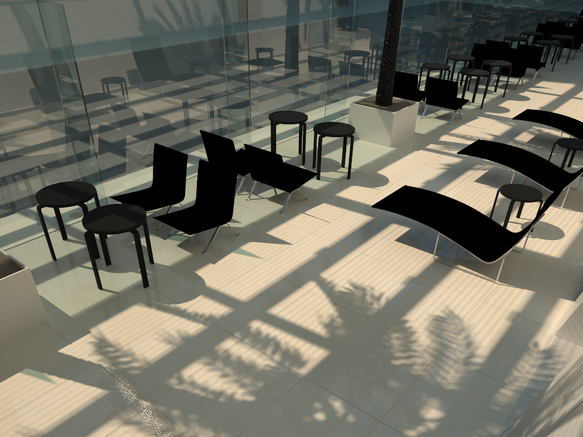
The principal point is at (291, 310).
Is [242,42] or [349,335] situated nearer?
[349,335]

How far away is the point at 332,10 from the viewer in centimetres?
933

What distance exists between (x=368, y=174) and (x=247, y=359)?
4997 mm

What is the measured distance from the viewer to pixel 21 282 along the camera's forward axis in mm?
4839

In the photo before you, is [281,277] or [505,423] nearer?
[505,423]

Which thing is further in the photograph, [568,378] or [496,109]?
[496,109]

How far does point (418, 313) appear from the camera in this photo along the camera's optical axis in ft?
17.9

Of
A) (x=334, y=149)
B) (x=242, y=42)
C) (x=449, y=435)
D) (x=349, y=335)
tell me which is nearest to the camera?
(x=449, y=435)

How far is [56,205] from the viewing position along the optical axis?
5684 millimetres

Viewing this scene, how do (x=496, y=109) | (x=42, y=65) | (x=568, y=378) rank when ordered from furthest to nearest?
(x=496, y=109) > (x=42, y=65) > (x=568, y=378)

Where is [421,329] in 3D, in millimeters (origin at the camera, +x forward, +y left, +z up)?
(5223, -1363, -199)

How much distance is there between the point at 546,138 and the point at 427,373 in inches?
315

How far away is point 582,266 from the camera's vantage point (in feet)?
20.7

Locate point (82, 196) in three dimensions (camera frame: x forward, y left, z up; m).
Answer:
(5.88, 2.48, 1.36)

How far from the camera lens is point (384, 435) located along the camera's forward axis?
4.11 meters

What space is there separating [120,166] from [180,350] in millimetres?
3619

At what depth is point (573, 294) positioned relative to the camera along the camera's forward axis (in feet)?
19.0

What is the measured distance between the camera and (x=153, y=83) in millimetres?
7040

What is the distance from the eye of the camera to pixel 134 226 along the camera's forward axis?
531 cm

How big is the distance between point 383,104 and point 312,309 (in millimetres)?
6104

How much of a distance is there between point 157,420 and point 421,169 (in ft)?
21.9

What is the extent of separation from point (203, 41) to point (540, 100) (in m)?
9.35

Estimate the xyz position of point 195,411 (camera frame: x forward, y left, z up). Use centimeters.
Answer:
(428, 83, -87)
